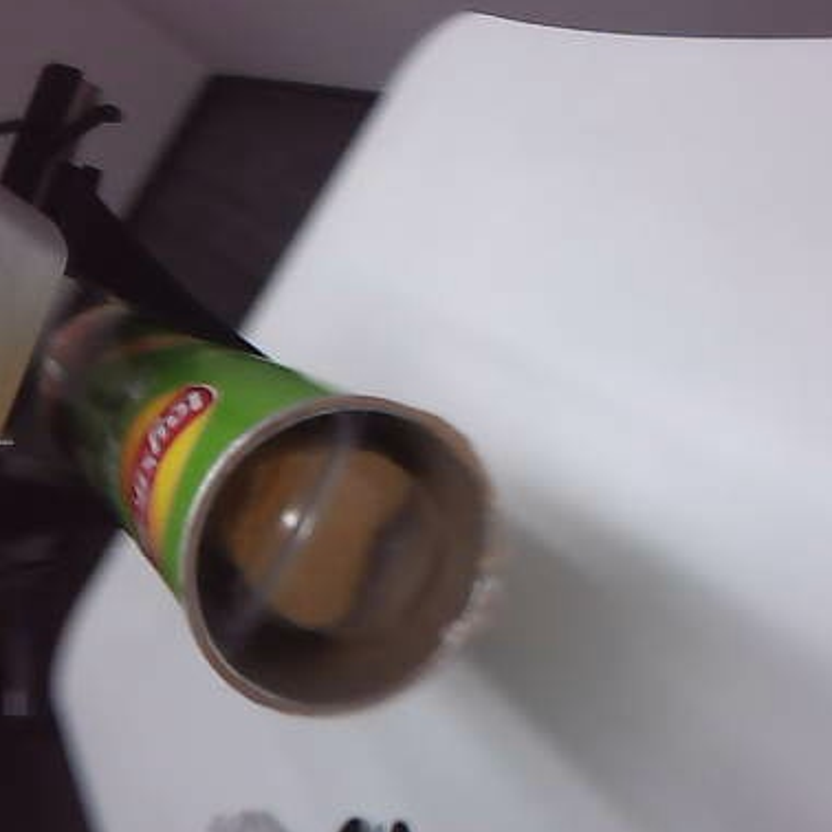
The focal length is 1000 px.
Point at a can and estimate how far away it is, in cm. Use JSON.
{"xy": [311, 518], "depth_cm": 22.6}
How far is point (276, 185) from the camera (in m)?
2.654
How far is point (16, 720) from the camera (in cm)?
228.0
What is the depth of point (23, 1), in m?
2.821
